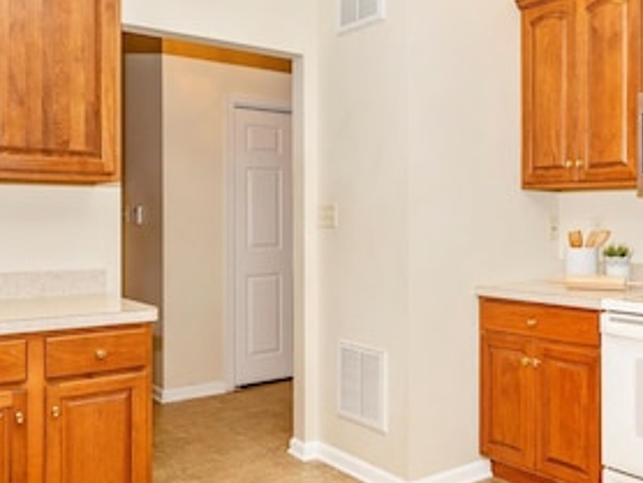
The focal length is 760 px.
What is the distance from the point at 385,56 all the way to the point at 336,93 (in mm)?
414

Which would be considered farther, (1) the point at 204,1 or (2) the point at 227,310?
(2) the point at 227,310

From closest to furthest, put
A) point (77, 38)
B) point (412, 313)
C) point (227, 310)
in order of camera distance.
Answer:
point (77, 38), point (412, 313), point (227, 310)

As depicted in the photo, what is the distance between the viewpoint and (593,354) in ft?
10.1

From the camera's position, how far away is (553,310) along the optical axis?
10.6 ft

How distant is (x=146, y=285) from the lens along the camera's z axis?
5315 mm

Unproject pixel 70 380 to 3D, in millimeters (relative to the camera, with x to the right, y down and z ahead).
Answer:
(-825, 460, 2593)

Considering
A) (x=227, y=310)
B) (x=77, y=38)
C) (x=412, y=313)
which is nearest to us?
(x=77, y=38)

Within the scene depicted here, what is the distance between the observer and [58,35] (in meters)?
2.79

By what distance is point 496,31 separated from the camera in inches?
144

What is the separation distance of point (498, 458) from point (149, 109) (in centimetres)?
326

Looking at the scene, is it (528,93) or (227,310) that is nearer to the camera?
(528,93)

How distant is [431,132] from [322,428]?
1.63 metres

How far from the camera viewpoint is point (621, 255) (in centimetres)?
354

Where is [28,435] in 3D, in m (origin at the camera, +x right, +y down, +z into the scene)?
(-0.93, 0.62, 2.53)

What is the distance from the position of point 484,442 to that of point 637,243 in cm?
121

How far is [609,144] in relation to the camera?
3339 millimetres

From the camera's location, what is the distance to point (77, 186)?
3182 millimetres

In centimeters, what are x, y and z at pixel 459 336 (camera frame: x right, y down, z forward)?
(66, 45, 355)

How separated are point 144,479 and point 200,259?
2.65 m

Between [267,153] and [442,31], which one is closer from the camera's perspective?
[442,31]

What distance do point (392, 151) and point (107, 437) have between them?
1.70 m

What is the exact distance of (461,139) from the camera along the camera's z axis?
3528mm
